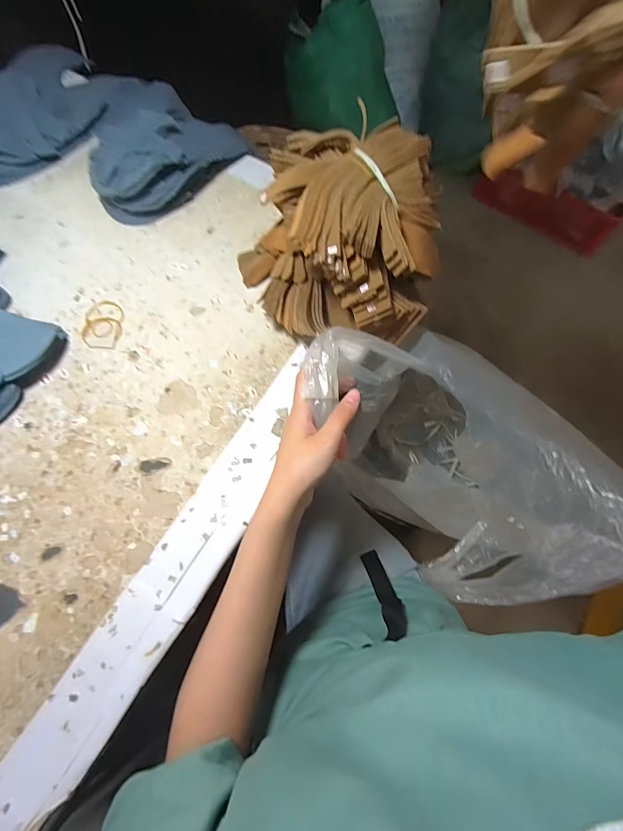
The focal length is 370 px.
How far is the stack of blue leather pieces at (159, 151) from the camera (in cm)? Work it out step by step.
Edge pixels: (112, 218), (229, 126)
Real size ≈ 19.2 cm
Size in pixels = √((229 − 112)² + (218 − 126)²) = 149 px
Depth = focal length × real size / size in pixels = 370 × 19.2 / 149 = 47.7 cm
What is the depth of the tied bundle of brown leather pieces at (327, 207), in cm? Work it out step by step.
Edge pixels: (360, 99), (360, 330)
Real size ≈ 24.8 cm
Size in pixels = 330 − 99 = 231 px
Depth = focal length × real size / size in pixels = 370 × 24.8 / 231 = 39.7 cm
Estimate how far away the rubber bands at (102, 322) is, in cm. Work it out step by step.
Edge pixels: (103, 300), (103, 349)
Real size ≈ 5.6 cm
Size in pixels = 349 − 300 = 49 px
Depth = focal length × real size / size in pixels = 370 × 5.6 / 49 = 42.3 cm
